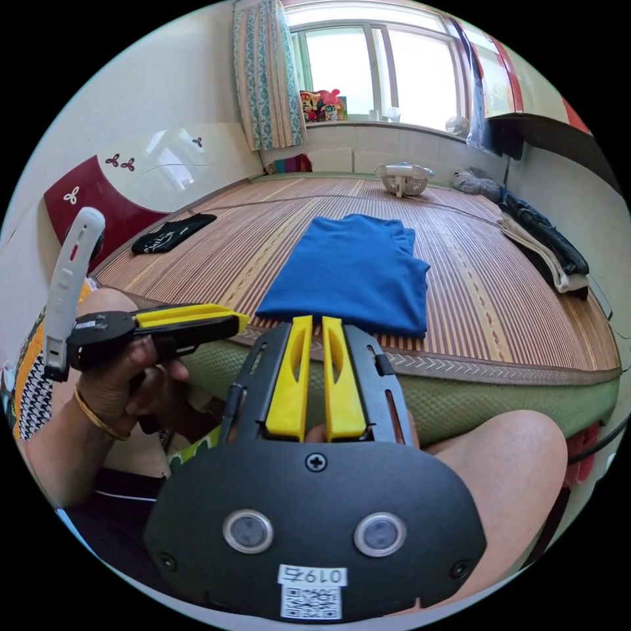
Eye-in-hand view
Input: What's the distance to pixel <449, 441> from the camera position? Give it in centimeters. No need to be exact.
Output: It's about 20 centimeters away.
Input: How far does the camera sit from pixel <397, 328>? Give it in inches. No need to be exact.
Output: Close to 11 inches.
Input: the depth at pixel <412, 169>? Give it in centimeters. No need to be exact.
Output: Around 75 centimeters.
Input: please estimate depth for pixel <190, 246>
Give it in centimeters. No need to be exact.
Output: 64 centimeters from the camera.
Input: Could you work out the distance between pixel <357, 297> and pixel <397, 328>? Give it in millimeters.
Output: Approximately 90 millimeters.
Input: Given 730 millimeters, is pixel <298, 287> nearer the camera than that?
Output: Yes.
